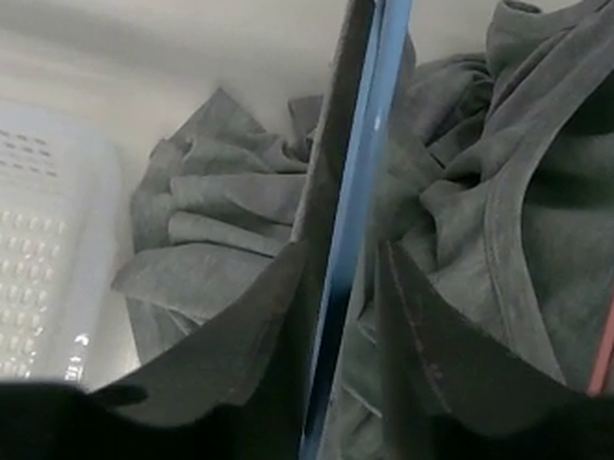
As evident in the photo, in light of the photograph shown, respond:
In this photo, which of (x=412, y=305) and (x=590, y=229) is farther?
(x=590, y=229)

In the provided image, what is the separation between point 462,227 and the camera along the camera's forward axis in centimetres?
34.6

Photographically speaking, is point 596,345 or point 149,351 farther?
point 149,351

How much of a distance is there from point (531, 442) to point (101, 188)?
1.289 ft

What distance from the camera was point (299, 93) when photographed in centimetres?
54.4

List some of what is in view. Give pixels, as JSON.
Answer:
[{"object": "hanger", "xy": [388, 36]}]

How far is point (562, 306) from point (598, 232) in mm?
33

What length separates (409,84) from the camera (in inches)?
21.23

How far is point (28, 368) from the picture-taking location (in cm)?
48.4

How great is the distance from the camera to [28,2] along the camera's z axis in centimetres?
53.2

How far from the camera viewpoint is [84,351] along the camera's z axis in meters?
0.397

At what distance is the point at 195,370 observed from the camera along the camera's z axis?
8.5 centimetres

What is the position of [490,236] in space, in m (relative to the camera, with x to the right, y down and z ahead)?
(0.083, 0.003, 0.324)

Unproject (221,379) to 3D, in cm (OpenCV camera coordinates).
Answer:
(-0.9, 1.6, 8.2)

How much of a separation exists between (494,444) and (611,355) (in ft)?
0.772

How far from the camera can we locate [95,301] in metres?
0.404

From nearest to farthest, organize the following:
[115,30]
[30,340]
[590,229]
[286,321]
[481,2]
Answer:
[286,321] < [590,229] < [30,340] < [115,30] < [481,2]

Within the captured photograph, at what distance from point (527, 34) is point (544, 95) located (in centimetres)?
7.1
